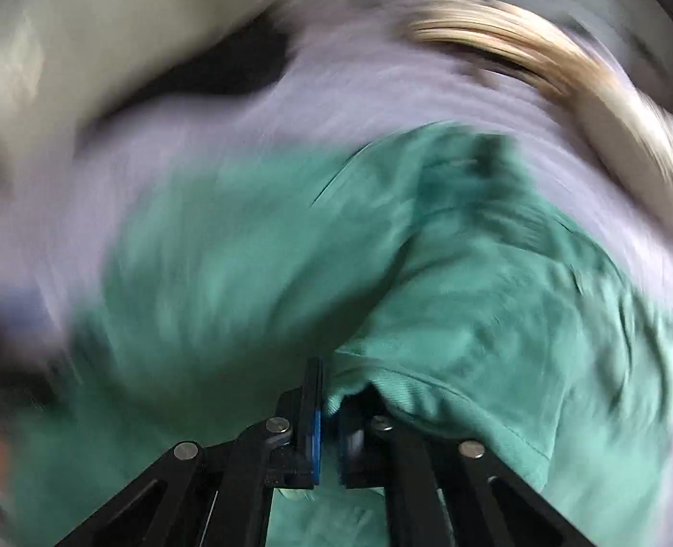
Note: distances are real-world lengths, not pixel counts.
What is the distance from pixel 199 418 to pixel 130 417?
2.16 inches

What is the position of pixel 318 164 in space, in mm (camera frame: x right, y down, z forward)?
(-15, -93, 240)

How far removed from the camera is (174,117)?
0.310 metres

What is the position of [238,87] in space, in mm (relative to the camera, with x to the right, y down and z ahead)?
(-137, -268, 345)

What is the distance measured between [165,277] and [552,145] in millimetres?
421

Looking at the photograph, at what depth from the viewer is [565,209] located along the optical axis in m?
0.208

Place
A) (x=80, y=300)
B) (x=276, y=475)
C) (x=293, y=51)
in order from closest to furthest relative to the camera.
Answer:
(x=276, y=475)
(x=80, y=300)
(x=293, y=51)

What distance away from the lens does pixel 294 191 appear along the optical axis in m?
0.221

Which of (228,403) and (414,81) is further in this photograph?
(414,81)

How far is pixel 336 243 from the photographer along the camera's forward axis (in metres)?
0.189

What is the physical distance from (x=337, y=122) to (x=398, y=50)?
12.17 inches

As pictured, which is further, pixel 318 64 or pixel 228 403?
pixel 318 64

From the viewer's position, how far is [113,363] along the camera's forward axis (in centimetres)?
15.7

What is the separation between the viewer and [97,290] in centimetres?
19.3

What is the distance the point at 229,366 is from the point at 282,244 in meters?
0.085

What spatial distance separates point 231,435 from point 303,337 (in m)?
0.069

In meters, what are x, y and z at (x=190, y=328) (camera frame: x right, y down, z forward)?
(-0.092, 0.033, 0.168)

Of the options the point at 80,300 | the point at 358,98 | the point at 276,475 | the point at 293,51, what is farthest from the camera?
the point at 293,51

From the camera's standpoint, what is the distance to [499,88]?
1.122ft

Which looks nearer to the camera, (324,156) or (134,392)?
(134,392)

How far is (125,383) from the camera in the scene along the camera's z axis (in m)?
0.150

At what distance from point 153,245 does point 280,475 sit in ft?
0.699

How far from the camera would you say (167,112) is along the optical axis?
320mm
